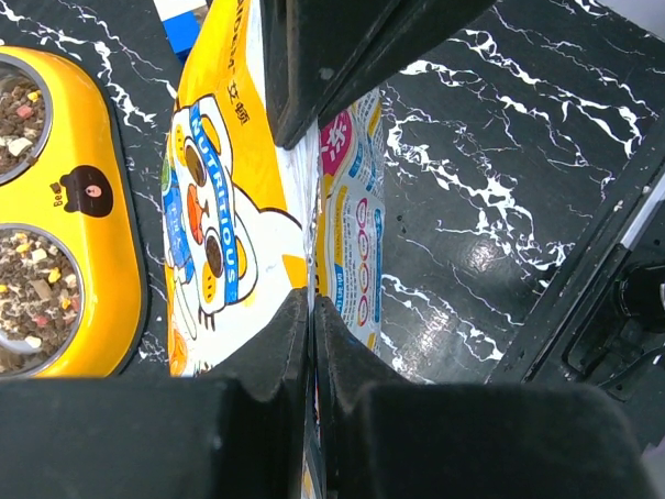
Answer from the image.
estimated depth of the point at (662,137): 45.2 centimetres
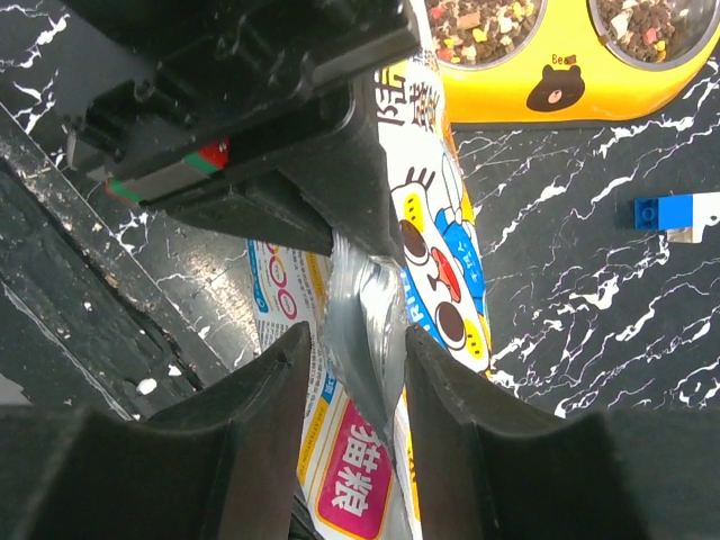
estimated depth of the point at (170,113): 8.6 centimetres
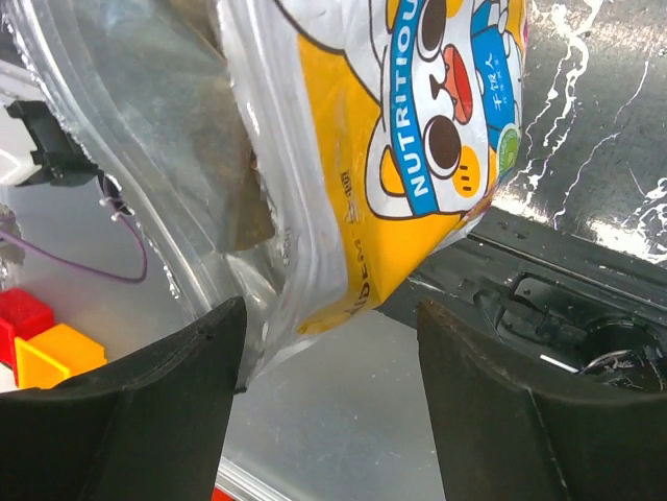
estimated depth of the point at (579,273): 36.5 centimetres
